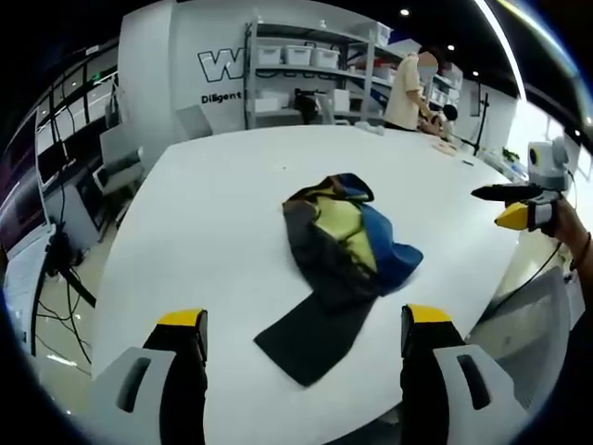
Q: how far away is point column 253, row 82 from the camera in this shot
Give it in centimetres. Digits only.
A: 160.7
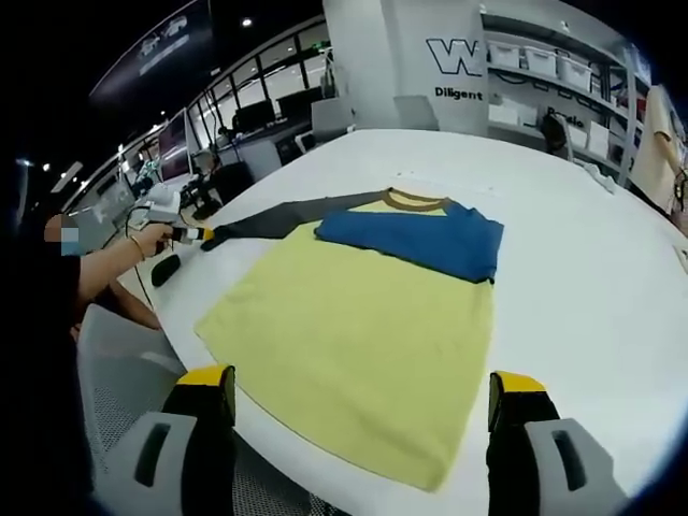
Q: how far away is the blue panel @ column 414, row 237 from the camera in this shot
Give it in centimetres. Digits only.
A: 33.7
